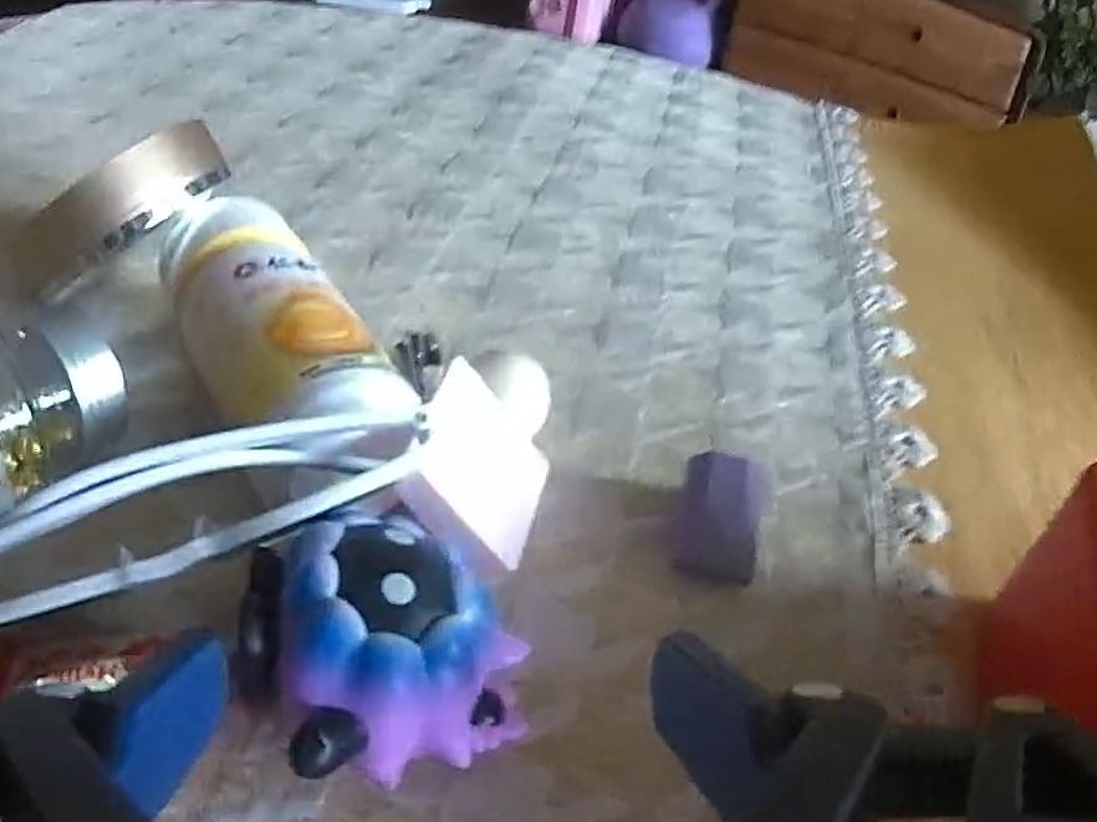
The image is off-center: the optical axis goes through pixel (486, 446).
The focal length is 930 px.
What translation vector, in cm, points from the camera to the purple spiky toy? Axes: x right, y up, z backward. -1.0, -3.7, -15.9
